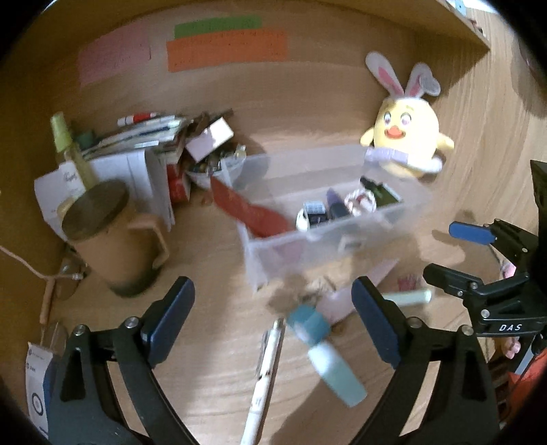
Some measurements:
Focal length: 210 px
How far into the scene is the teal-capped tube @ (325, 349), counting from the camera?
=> Around 159 mm.
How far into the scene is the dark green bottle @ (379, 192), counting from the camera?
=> Around 289 mm.
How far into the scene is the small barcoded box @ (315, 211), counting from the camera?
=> Around 258 mm.
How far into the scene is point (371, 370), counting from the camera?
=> Around 147 mm.
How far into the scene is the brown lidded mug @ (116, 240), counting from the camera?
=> Around 157 mm.
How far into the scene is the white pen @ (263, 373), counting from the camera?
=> Around 150 mm.
